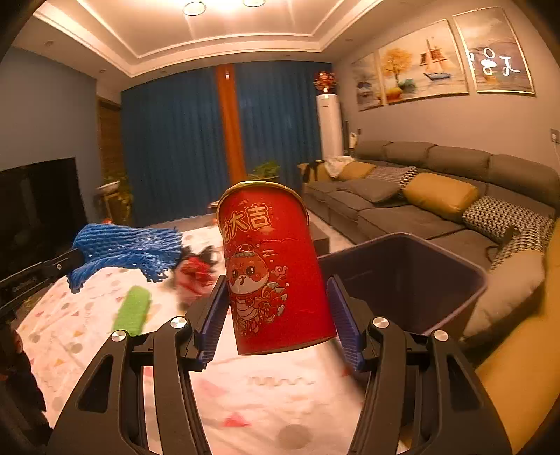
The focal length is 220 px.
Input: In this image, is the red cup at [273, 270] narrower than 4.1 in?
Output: Yes.
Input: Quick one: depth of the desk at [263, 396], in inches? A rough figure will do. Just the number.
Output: 7
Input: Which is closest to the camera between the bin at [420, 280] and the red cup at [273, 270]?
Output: red cup
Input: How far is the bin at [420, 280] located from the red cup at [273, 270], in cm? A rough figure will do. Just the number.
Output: 37
